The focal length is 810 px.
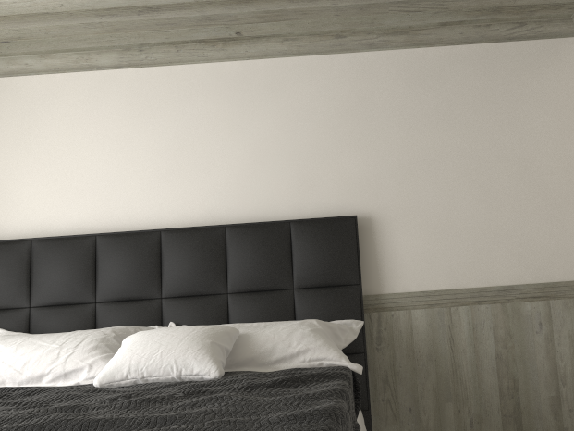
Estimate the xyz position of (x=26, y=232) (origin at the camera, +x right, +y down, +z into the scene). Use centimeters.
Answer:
(-163, 10, 523)

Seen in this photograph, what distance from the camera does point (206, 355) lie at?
400 centimetres

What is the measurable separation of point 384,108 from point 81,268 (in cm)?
211

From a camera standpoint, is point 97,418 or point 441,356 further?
point 441,356

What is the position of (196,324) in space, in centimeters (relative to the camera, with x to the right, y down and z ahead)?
(-53, 64, 489)

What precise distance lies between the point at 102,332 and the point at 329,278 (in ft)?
4.36

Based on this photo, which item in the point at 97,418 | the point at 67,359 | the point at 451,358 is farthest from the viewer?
the point at 451,358

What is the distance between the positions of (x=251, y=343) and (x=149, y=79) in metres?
1.94

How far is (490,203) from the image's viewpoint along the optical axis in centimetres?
497

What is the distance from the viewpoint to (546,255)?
4.91 meters

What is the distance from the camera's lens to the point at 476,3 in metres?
4.63

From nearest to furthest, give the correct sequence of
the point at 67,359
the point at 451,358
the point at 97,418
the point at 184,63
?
1. the point at 97,418
2. the point at 67,359
3. the point at 451,358
4. the point at 184,63

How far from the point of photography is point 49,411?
9.99ft

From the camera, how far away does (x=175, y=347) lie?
4055 millimetres

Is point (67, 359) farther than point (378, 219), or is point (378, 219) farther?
point (378, 219)

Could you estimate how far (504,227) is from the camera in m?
4.95

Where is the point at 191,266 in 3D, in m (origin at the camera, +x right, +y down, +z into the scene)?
(-0.57, 0.31, 4.95)

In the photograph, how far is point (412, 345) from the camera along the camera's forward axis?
4.92 m

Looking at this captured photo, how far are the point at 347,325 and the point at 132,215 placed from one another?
1.52 metres

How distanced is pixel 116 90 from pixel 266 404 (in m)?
3.07

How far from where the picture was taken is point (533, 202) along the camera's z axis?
4.95 metres

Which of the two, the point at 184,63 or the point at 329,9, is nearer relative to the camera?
the point at 329,9

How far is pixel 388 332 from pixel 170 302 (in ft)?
4.36
